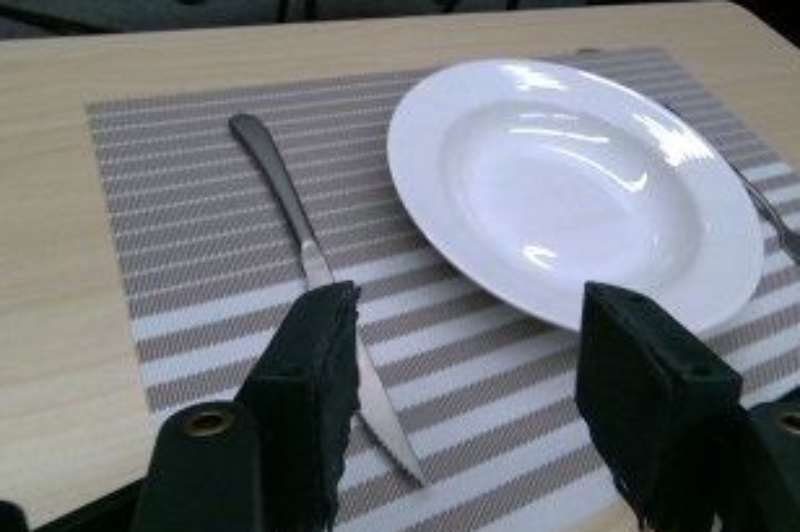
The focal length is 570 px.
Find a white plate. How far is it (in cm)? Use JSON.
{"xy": [567, 190], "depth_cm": 34.0}
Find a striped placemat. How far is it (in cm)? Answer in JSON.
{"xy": [474, 362], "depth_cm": 26.5}
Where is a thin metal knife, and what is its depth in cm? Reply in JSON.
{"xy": [380, 413], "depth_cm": 23.8}
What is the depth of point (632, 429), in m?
0.081
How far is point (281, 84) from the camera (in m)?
0.356
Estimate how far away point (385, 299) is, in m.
0.275
